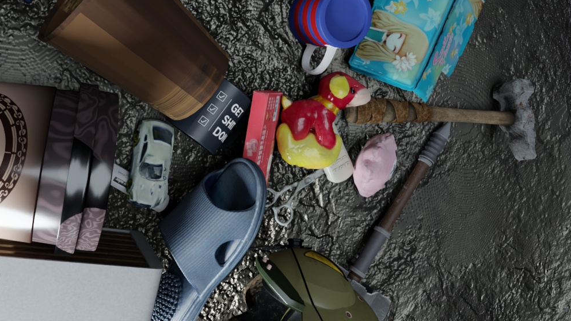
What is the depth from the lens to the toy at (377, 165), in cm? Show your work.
Edge pixels: (390, 133), (362, 196)
Actual size across the view ≈ 9.5 cm
Size in pixels = √((390 − 362)² + (196 − 133)²) = 69 px
Focal length ≈ 530 px
Depth = focal length × actual size ÷ size in pixels = 530 × 9.5 ÷ 69 = 73.0 cm
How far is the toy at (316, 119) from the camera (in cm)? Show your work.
Edge pixels: (324, 76), (324, 168)
Actual size across the view ≈ 11.9 cm
Size in pixels = 168 − 76 = 92 px
Depth = focal length × actual size ÷ size in pixels = 530 × 11.9 ÷ 92 = 68.6 cm
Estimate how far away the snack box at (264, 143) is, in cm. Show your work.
Edge pixels: (280, 92), (266, 184)
Actual size across the view ≈ 11.7 cm
Size in pixels = √((280 − 266)² + (184 − 92)²) = 93 px
Depth = focal length × actual size ÷ size in pixels = 530 × 11.7 ÷ 93 = 66.7 cm
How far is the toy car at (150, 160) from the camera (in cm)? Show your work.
Edge pixels: (155, 119), (146, 207)
Actual size across the view ≈ 10.5 cm
Size in pixels = √((155 − 146)² + (207 − 119)²) = 88 px
Depth = focal length × actual size ÷ size in pixels = 530 × 10.5 ÷ 88 = 63.2 cm
